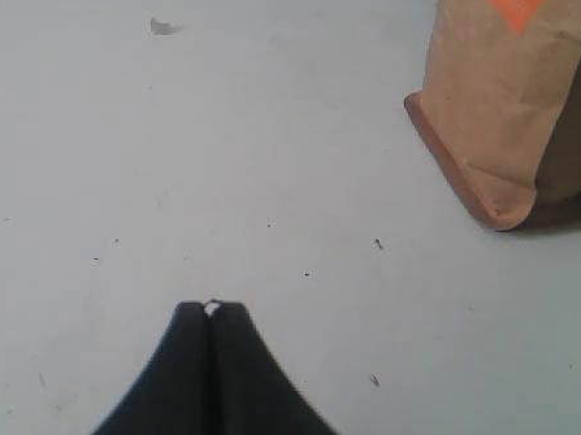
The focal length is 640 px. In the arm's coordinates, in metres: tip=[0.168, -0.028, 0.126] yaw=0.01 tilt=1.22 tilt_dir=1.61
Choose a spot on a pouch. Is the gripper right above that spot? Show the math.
Pouch: at (523, 49)
Where the gripper would land: below the picture
Offset right in the picture ≈ 0.132 m
Offset up in the picture ≈ 0.174 m
Picture right, in the arm's axes = (cos(yaw), sin(yaw)) = (cos(0.01), sin(0.01)) = (1.000, 0.010)
Picture up, in the arm's axes = (-sin(yaw), cos(yaw)) = (-0.010, 1.000)
Move = offset right · picture right + offset up · picture up = 0.132 · (1.000, 0.010) + 0.174 · (-0.010, 1.000) = (0.130, 0.175) m
Target = tip + move = (0.168, -0.028) + (0.130, 0.175) = (0.298, 0.147) m
Length of the move = √(0.130² + 0.175²) = 0.218 m
Lined up (within 0.02 m)? 0.218 ≥ 0.02, so no
